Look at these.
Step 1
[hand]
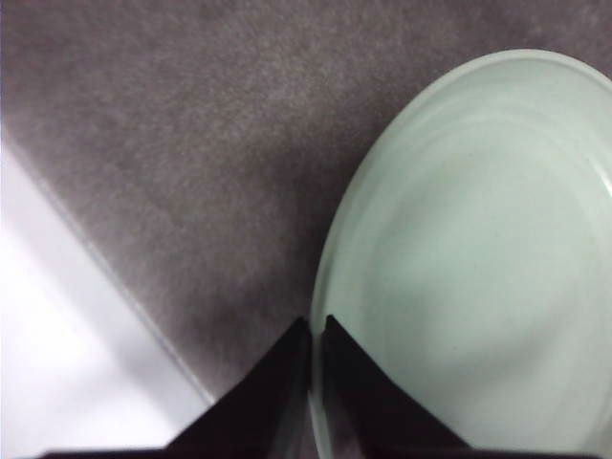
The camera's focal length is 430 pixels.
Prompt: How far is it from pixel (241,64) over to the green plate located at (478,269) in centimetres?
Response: Straight line: 11.9 centimetres.

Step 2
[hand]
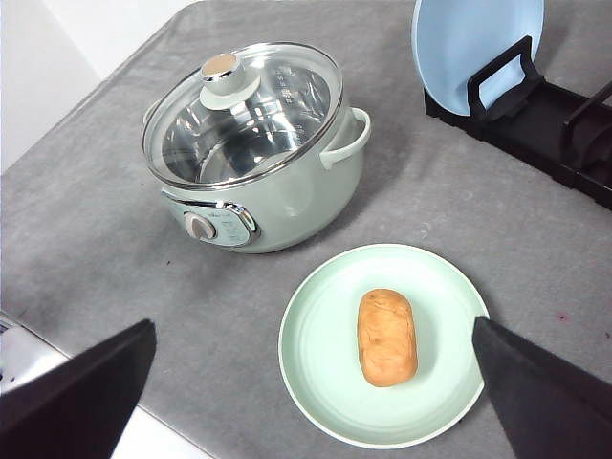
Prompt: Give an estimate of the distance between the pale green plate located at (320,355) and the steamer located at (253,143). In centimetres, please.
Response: ~30.7 centimetres

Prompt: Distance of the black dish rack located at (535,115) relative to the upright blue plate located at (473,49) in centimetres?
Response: Around 11.2 centimetres, point to point.

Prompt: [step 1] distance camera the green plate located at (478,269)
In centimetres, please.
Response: Estimated at 16.8 centimetres.

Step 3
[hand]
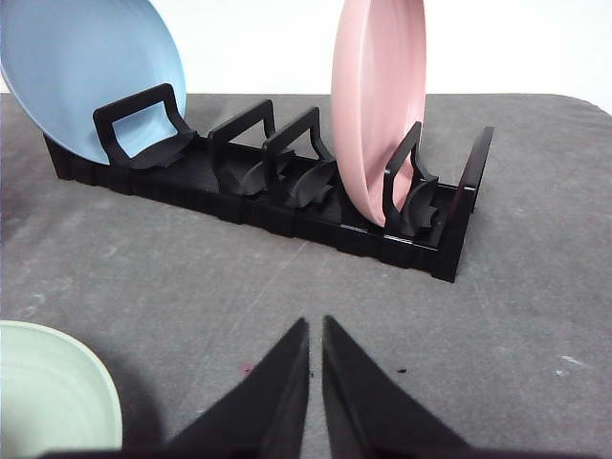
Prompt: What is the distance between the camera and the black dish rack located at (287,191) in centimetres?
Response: Around 37.0 centimetres.

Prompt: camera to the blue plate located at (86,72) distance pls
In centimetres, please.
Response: Looks like 42.7 centimetres.

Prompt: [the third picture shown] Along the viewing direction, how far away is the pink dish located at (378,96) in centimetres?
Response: I'd say 36.0 centimetres.

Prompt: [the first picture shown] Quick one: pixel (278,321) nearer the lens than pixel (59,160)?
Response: no

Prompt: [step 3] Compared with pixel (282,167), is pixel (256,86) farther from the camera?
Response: yes

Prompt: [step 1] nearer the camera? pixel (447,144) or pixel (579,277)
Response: Pixel (447,144) is the nearer one.

